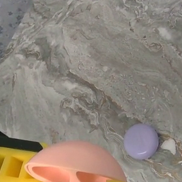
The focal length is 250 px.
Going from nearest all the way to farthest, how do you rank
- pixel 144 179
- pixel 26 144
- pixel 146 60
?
pixel 26 144, pixel 144 179, pixel 146 60

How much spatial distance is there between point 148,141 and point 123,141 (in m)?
0.052

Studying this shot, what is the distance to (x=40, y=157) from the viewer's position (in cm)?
10.4

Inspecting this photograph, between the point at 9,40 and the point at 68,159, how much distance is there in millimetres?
706

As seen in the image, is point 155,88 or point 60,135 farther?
point 60,135

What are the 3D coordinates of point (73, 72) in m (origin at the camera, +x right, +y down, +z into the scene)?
(-0.034, -0.036, 0.493)

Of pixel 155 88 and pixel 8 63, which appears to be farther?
pixel 8 63

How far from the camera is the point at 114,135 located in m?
0.389

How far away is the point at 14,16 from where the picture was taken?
73.0 cm

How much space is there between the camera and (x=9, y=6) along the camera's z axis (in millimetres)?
710

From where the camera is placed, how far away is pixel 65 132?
0.448m

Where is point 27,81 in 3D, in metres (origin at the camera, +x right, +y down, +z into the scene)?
(-0.146, -0.022, 0.572)

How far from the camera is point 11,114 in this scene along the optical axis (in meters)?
0.562

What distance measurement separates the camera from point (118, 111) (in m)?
0.401

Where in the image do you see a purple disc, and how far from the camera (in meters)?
[141, 141], 0.338 meters

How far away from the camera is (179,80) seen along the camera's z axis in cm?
36.2

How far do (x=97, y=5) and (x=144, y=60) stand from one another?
0.187 metres

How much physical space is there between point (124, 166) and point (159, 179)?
5.4cm
